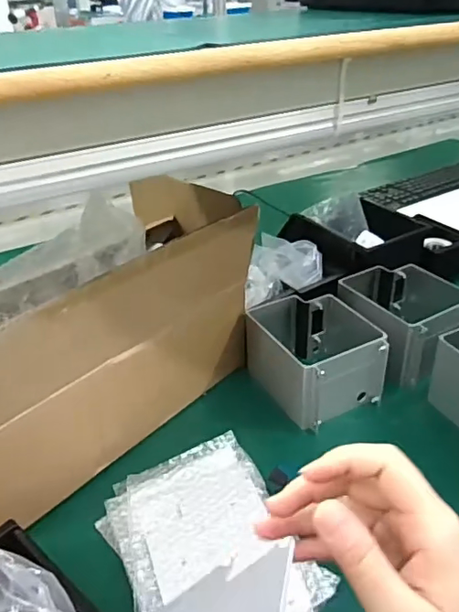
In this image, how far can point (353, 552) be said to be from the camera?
0.217 metres

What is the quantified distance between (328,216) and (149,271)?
50.5cm

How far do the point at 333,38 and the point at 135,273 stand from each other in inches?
10.67

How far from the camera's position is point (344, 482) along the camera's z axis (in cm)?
24.7

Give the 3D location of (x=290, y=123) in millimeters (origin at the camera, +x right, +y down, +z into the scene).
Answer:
(57, -171, 508)

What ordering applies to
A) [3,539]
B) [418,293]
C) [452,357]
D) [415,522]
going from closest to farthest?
[415,522] → [3,539] → [452,357] → [418,293]

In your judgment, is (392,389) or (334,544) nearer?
(334,544)

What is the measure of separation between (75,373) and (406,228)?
24.39 inches

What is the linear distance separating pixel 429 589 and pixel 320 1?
680 millimetres

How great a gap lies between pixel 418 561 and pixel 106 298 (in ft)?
1.215

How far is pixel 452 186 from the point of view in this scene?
4.220 feet

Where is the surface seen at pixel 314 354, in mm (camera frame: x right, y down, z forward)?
(130, 76, 801)

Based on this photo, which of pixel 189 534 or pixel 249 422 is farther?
pixel 249 422

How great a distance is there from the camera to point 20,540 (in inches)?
18.84

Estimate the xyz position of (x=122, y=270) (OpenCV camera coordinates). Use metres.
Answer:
(-0.104, -0.033, 0.517)

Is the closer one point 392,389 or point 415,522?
point 415,522

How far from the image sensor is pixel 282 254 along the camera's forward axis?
86.0 centimetres

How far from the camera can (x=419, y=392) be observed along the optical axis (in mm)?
717

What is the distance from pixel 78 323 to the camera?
498mm

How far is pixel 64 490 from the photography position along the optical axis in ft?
1.883

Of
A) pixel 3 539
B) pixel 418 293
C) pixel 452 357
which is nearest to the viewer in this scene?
pixel 3 539

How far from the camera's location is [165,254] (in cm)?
54.9

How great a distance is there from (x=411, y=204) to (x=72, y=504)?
3.201ft
